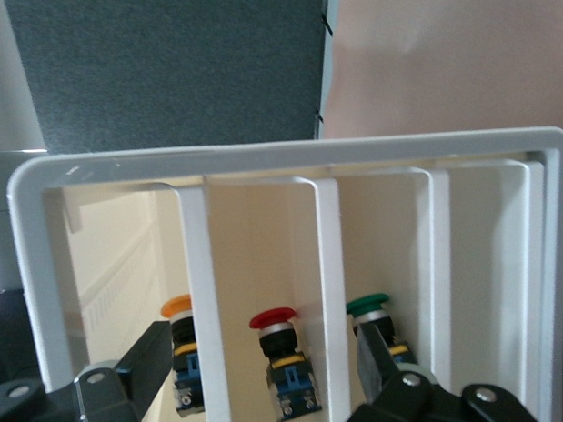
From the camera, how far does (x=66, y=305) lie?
156 mm

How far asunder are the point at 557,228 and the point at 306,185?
0.16m

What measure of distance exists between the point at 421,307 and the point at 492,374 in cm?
9.4

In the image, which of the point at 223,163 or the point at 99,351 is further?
the point at 99,351

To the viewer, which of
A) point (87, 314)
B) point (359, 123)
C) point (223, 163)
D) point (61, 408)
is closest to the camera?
point (61, 408)

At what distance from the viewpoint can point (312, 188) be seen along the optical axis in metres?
0.18

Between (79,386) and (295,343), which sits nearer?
(79,386)

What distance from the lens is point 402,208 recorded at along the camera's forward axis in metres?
0.23

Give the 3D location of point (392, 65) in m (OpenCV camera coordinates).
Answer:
(0.126, -0.166, 0.398)

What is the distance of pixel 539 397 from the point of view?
22.9 cm

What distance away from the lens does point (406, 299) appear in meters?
0.24

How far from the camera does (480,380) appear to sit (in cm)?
26.8

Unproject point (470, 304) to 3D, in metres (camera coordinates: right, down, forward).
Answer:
(0.146, 0.072, 0.268)

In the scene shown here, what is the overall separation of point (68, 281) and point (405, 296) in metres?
0.20

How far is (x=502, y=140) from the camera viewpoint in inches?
7.62

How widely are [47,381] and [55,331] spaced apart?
2.3cm

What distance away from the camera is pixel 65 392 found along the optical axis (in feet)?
0.35
